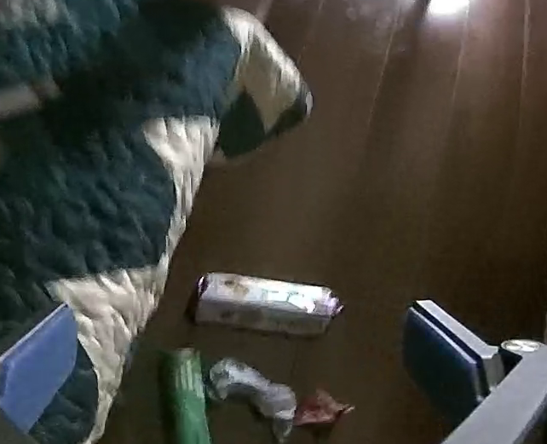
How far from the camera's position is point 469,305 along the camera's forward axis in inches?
37.34

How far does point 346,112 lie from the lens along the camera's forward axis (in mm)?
1065

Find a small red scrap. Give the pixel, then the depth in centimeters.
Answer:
[323, 408], 82.0 centimeters

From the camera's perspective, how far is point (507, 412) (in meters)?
0.082

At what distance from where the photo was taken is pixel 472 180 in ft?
3.483

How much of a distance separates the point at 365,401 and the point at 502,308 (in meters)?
0.281

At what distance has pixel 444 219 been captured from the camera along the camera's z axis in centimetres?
101.3

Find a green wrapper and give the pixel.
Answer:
[187, 406]

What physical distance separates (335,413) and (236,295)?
205mm

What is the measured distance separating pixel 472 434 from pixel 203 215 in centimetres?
84.6

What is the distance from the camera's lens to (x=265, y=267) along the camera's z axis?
35.46 inches

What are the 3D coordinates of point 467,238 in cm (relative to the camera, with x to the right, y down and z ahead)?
(31.3, 3.0, 100.5)

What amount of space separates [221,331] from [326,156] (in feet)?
1.109

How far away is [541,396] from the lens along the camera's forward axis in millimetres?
86

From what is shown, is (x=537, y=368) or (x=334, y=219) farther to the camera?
(x=334, y=219)

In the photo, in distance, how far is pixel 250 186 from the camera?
3.123 ft

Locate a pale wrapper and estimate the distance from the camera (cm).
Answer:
(267, 304), 84.5 cm

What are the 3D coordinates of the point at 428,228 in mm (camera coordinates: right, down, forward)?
(244, 13, 996)
